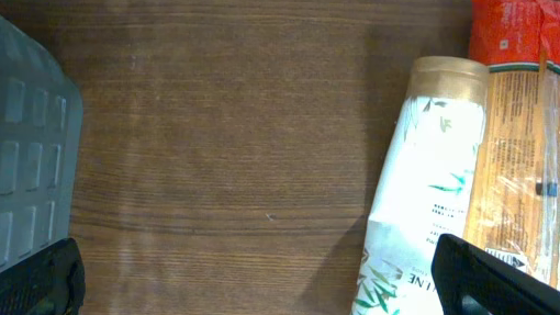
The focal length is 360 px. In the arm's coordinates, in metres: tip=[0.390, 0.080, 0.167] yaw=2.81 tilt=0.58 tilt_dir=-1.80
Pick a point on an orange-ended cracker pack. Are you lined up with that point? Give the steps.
Orange-ended cracker pack: at (534, 32)
Where the gripper would land: (274, 202)
Error right in the image ~ 0.172 m
Error up in the image ~ 0.115 m
Image right, in the arm's axes = (cos(yaw), sin(yaw)) = (cos(2.81), sin(2.81)) = (-0.946, 0.326)
Image up, in the arm's axes = (-sin(yaw), cos(yaw)) = (-0.326, -0.946)
Move = error right * image right + error up * image up = 0.172 * (-0.946, 0.326) + 0.115 * (-0.326, -0.946) = (-0.200, -0.053) m
Target = tip + move = (0.390, 0.080) + (-0.200, -0.053) = (0.190, 0.027) m
Distance to move = sqrt((-0.200)**2 + (-0.053)**2) = 0.207 m
Lined up (within 0.02 m)? 0.207 >= 0.02, so no
